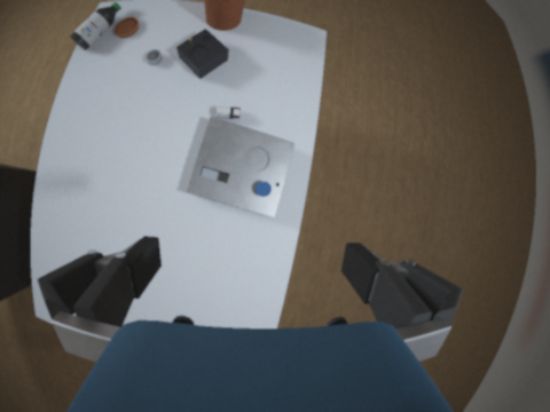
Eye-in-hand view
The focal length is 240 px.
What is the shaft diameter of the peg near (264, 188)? 0.03 m
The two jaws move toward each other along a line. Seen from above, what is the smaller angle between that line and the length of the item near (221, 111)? 1 deg
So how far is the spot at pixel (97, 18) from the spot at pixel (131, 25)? 0.10 m
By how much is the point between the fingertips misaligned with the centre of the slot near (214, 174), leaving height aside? 0.08 m
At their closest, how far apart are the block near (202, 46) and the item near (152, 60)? 0.04 m
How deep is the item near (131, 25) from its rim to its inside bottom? 0.01 m
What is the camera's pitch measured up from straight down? 13 deg
